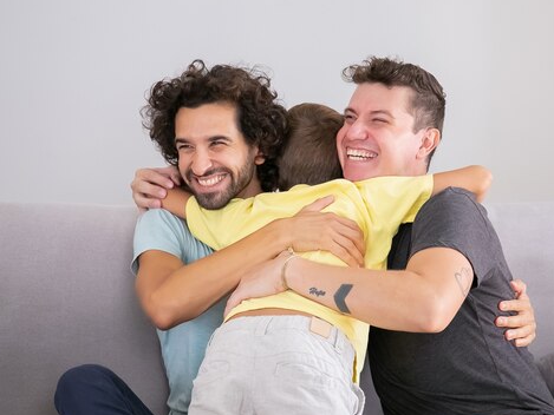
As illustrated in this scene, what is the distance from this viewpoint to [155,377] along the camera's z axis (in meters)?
2.25

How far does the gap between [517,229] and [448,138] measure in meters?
0.89

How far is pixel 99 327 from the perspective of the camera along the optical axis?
226cm

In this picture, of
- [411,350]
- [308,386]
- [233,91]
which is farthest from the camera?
[233,91]

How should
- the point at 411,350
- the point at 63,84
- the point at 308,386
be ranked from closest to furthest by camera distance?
1. the point at 308,386
2. the point at 411,350
3. the point at 63,84

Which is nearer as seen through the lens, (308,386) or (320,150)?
(308,386)

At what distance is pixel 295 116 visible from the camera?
2.33 meters

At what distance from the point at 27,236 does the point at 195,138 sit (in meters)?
0.49

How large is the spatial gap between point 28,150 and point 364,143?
57.4 inches

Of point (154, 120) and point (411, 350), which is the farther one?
point (154, 120)

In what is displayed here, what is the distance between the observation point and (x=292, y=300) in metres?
1.73

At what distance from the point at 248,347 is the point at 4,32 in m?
1.93

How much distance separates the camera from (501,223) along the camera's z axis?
2.45 m

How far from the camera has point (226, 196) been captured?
2122 millimetres

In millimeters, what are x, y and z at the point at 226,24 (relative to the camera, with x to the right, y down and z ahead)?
(-165, -596, 3196)

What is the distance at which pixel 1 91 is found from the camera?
319 centimetres

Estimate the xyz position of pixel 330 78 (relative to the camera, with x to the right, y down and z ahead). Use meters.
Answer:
(0.17, -0.42, 3.23)

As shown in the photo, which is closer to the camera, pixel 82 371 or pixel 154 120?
pixel 82 371

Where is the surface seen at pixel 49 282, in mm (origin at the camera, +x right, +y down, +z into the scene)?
(-525, 173, 2267)

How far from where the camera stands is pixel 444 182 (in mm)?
2005

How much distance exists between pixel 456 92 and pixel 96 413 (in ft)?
6.22

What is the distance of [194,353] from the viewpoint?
2108mm

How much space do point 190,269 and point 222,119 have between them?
413mm
